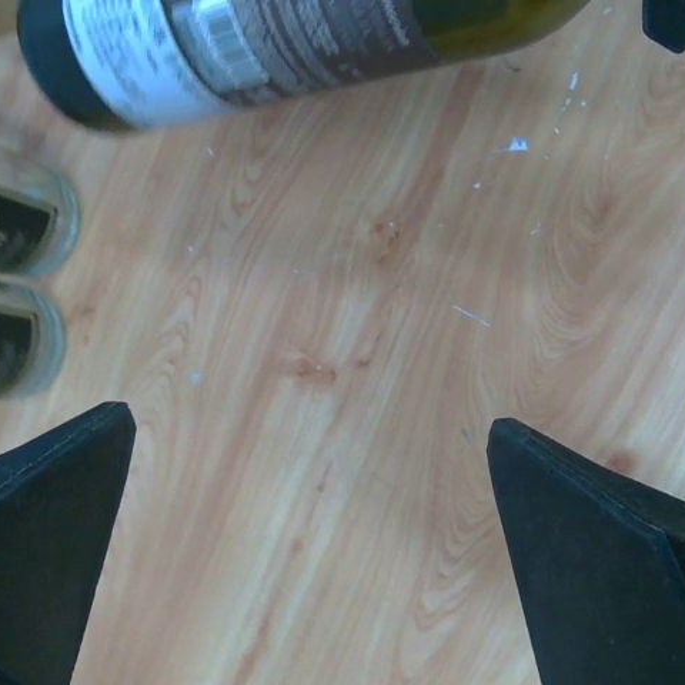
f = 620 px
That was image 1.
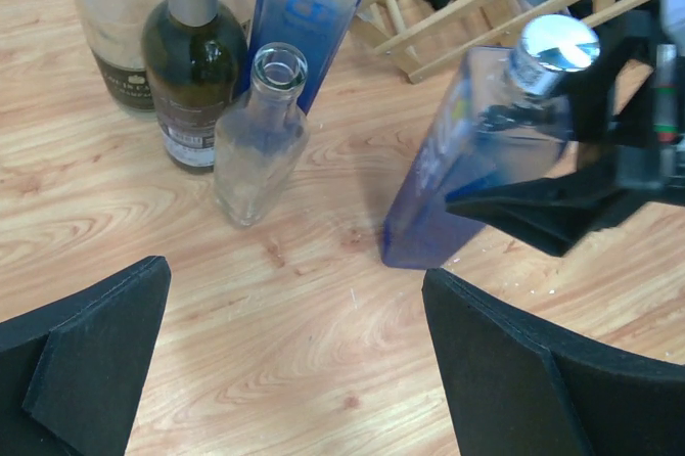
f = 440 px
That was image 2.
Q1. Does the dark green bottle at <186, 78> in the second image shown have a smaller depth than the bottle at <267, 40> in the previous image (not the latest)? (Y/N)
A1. N

